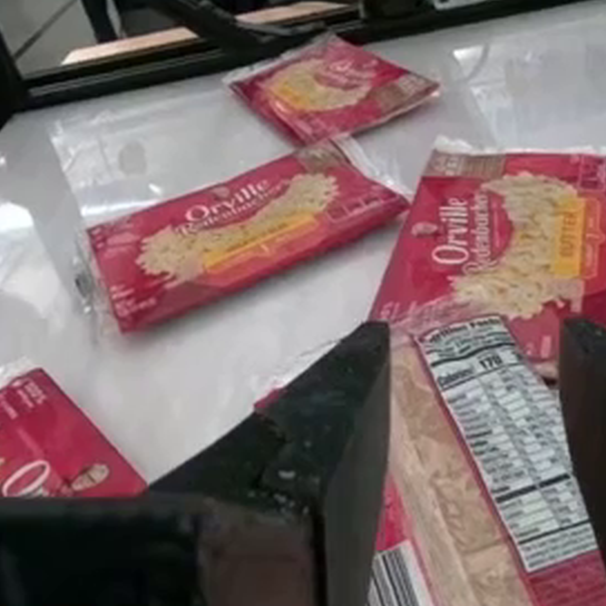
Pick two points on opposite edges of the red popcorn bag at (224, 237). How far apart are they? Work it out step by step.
Real span: about 15.5 cm
Opposite edges: (101, 284), (376, 181)
Apparent span = sqrt((376 - 101)^2 + (284 - 181)^2) = 294 px
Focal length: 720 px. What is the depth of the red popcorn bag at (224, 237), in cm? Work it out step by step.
Distance from the camera = focal length * real span / apparent span = 720 * 15.5 / 294 = 38.0 cm
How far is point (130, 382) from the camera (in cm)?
32.0
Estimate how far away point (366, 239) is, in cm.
38.3
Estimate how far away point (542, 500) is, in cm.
22.2
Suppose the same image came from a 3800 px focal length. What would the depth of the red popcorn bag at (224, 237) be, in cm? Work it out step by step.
Distance from the camera = focal length * real span / apparent span = 3800 * 15.5 / 294 = 200.3 cm
